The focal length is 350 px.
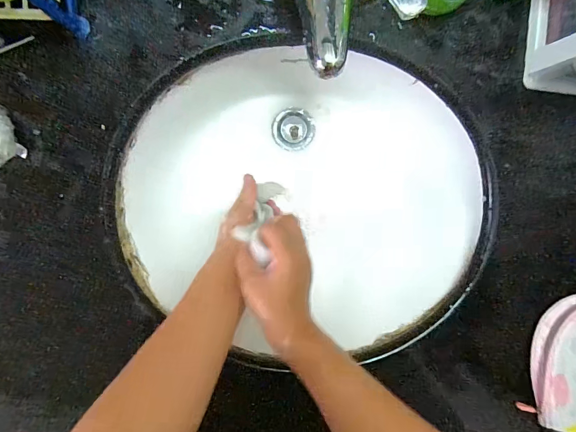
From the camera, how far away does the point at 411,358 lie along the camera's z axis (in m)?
0.42

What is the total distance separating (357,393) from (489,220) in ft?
0.84

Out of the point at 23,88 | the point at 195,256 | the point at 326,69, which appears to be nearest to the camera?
the point at 326,69

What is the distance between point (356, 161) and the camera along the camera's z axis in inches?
20.51

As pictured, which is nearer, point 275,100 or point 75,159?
point 75,159

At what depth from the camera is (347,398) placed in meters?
0.31

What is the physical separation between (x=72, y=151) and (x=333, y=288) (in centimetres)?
36.0

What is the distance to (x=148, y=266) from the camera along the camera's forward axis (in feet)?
1.39

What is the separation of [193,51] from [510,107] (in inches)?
13.87

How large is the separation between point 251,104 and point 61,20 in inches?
9.64

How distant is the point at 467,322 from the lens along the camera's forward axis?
426 mm

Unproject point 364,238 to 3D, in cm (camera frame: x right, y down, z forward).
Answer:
(10.9, 3.2, 50.3)

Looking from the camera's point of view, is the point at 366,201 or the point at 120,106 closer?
the point at 120,106

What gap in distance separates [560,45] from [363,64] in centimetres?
22.3

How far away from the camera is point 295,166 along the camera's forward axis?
1.754 ft

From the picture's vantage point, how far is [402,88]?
0.48m

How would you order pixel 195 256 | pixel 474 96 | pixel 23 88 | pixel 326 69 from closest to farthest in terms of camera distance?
pixel 326 69, pixel 23 88, pixel 474 96, pixel 195 256

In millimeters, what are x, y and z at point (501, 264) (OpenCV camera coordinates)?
(261, 60, 431)

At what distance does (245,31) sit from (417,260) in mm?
351

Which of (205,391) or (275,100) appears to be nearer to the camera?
(205,391)

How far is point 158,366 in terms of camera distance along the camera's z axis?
1.012 feet

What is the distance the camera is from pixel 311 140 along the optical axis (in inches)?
20.94

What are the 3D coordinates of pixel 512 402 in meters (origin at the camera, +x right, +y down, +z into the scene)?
(0.272, 0.226, 0.426)
